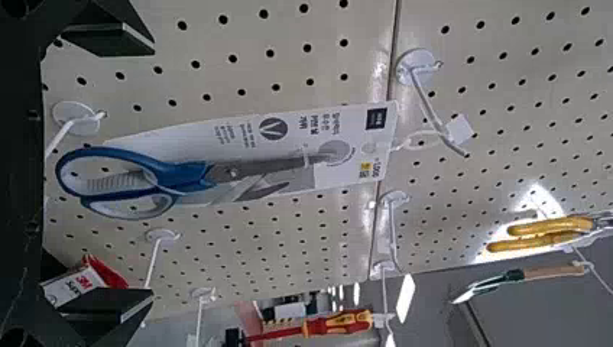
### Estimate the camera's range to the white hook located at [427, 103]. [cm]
The white hook located at [427, 103] sits about 23.4 centimetres away.

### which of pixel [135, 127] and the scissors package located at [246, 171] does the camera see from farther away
Pixel [135, 127] sits farther back.

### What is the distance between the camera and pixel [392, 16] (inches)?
The depth is 9.3 inches.

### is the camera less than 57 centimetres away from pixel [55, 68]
Yes.

